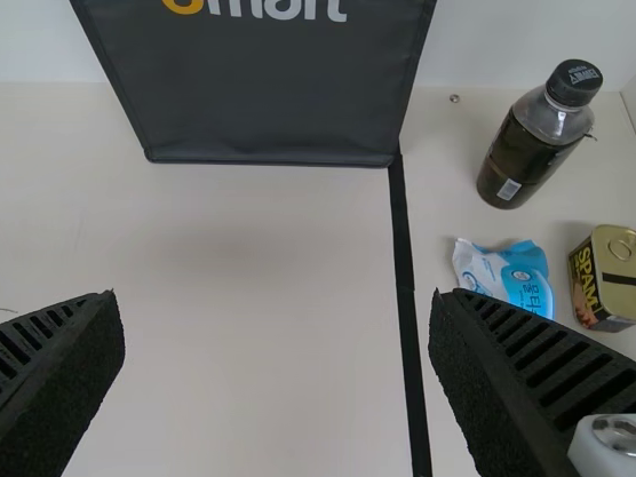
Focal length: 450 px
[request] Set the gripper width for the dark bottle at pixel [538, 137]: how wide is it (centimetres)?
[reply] 7.4cm.
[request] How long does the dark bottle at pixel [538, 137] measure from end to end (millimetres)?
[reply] 169mm.
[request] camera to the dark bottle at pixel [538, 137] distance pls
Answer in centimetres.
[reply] 42.7cm.
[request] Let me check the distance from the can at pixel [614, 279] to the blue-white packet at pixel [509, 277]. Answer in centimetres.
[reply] 11.2cm.
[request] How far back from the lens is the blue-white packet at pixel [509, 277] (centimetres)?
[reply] 42.9cm.
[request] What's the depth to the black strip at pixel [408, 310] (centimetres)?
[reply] 47.0cm.
